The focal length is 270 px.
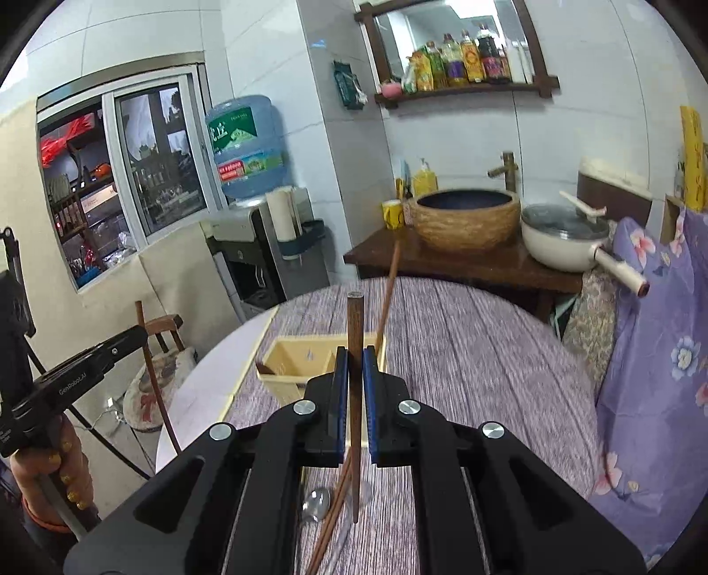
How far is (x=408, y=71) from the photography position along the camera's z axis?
31.83 inches

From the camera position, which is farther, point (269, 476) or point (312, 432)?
point (312, 432)

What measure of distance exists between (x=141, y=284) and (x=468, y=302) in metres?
1.09

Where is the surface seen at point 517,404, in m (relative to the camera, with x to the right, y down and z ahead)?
(0.242, 0.178, 0.325)

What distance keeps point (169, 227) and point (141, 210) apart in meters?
0.15

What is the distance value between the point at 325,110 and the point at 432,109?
1.507 feet

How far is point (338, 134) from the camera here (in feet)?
2.85

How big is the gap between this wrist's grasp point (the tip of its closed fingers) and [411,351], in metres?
0.38

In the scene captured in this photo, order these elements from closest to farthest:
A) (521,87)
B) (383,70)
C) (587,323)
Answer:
(587,323) < (521,87) < (383,70)

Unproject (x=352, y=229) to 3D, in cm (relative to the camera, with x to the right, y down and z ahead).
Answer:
(-1.1, -21.1, 100.9)

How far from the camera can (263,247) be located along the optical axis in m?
0.88

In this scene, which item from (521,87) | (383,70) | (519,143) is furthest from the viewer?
(383,70)

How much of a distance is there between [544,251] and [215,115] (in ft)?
3.64

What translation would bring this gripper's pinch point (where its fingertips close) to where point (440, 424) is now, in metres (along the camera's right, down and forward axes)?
(0.022, 0.001, -0.065)

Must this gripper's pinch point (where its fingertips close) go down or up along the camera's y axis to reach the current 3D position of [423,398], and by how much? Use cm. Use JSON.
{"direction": "down", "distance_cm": 13.8}

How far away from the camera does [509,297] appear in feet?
2.42

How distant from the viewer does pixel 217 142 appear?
2.551 feet

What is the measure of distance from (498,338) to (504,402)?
149mm

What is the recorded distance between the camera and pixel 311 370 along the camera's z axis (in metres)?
0.35

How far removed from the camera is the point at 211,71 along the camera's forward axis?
0.82 m

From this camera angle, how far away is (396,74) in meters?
0.91

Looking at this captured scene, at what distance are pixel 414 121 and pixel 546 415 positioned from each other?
1.14m

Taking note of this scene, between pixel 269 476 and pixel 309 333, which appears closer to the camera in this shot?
pixel 269 476

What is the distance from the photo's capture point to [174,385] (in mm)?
642

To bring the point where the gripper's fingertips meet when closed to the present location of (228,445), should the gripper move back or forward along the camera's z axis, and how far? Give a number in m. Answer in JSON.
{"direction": "back", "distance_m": 0.075}

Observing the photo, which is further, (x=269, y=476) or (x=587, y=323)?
(x=587, y=323)

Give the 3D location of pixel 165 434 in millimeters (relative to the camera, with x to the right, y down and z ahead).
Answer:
(-365, 287, 370)
